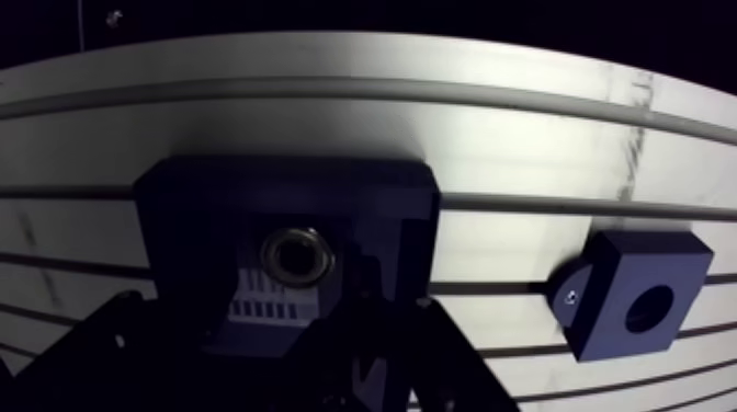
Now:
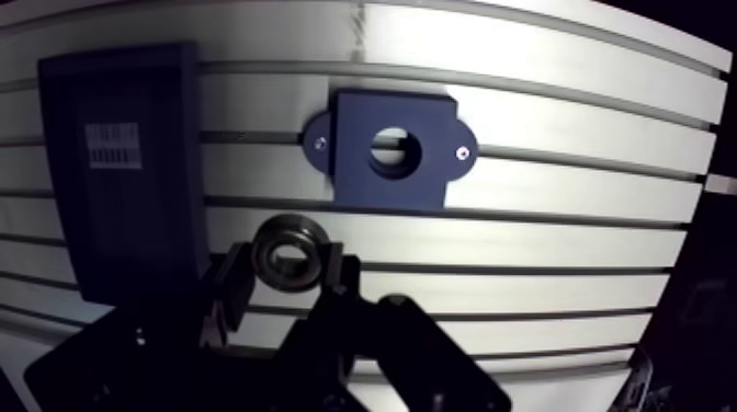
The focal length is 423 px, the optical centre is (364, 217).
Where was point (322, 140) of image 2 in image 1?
[573, 294]
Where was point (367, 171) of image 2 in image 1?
[620, 328]
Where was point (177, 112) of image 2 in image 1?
[387, 262]
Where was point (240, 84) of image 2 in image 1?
[483, 226]
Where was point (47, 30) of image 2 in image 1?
[131, 113]
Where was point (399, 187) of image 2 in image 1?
[640, 339]
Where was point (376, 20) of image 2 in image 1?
[652, 151]
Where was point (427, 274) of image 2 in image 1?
[616, 389]
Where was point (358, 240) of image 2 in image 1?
[567, 373]
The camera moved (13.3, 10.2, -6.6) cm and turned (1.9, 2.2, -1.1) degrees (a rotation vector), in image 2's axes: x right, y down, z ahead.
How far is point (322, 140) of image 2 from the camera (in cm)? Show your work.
Match in image 1: (573, 294)
Lens distortion: too large to triangulate
Depth by eye ≈ 27.5 cm
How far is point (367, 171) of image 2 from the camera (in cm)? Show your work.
Match in image 1: (620, 328)
Lens distortion: too large to triangulate
Depth by eye ≈ 26.8 cm
